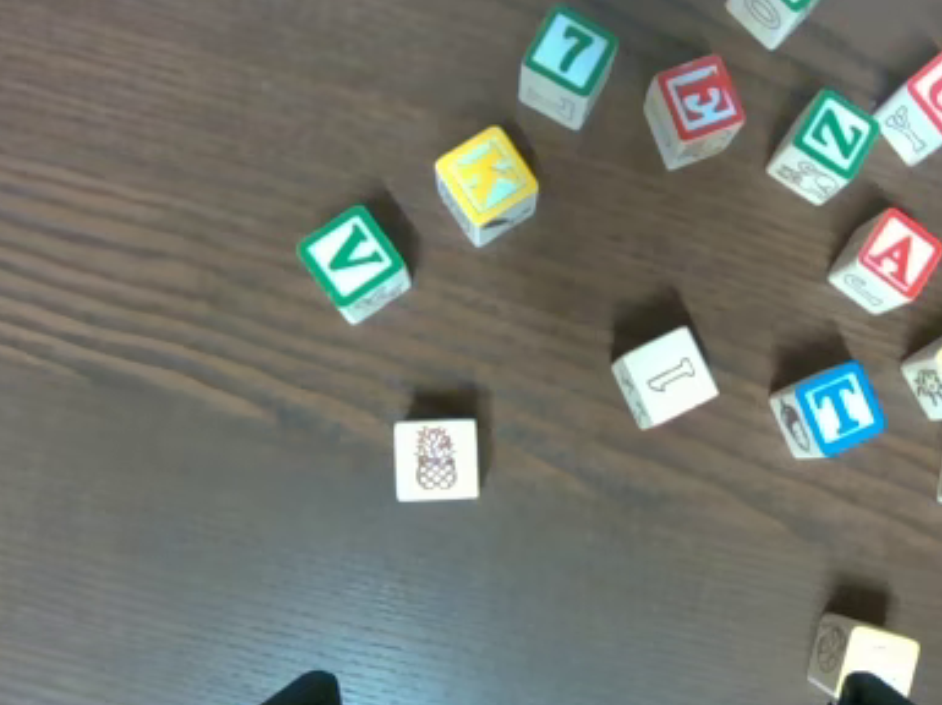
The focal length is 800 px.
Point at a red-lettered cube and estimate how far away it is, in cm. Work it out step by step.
Pixel: (886, 263)
Edges: (857, 303), (915, 224)
Size in the image = sqrt((915 - 857)**2 + (303 - 224)**2) = 98 px
True size ~ 3.9 cm
Distance from the camera = focal length * true size / size in the image = 800 * 3.9 / 98 = 31.8 cm
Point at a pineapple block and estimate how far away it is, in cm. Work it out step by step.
Pixel: (436, 441)
Edges: (397, 460), (475, 460)
Size in the image = 475 - 397 = 78 px
True size ~ 2.9 cm
Distance from the camera = focal length * true size / size in the image = 800 * 2.9 / 78 = 29.7 cm
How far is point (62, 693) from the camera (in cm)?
30.7
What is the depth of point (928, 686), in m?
0.35
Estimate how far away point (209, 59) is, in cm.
32.6
